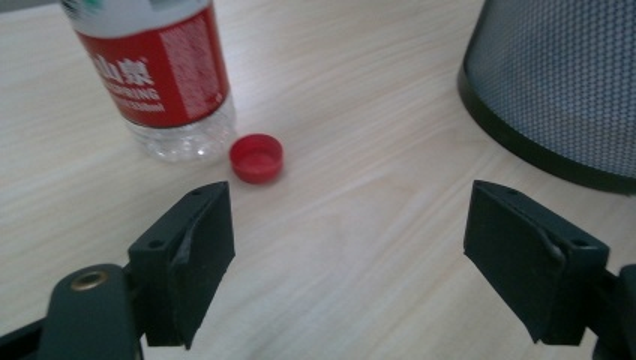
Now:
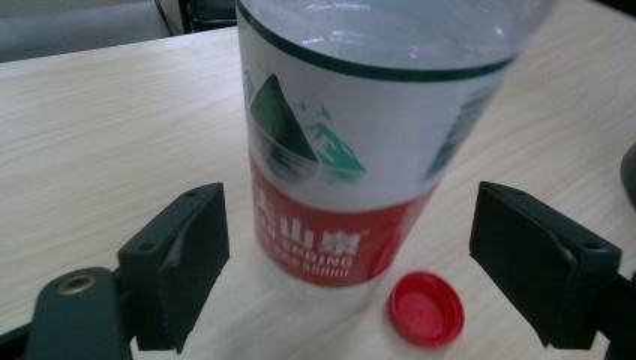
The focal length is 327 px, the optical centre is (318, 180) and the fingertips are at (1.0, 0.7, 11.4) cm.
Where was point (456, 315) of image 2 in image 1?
[278, 152]
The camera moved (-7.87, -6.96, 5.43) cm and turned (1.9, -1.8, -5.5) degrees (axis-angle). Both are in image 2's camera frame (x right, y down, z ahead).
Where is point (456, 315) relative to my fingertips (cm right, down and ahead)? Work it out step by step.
Same point in image 1: (278, 152)
Lens distortion: small
Corrected for the turn = (278, 152) rotated by (-1.9, 1.8, 5.5) degrees = (291, 160)
Disparity in x = 291 - 456 = -165 px
Pixels from centre = 291 - 318 = -27 px
Depth = (focal length × move right - pixels from centre × move ahead) / disparity = (327 × (-7.87) - (-27) × 5.43) / (-165) = (-2573.49 - (-146.61)) / (-165) = -2426.88 / (-165) = 14.7 cm
Right of the camera ≈ 6.3 cm
Down from the camera ≈ 6.2 cm
Offset = (right, down, depth) - fingertips = (6.3, 6.2, 14.7) - (1.0, 0.7, 11.4) = (5.3, 5.5, 3.3) cm
Between the fingers? no
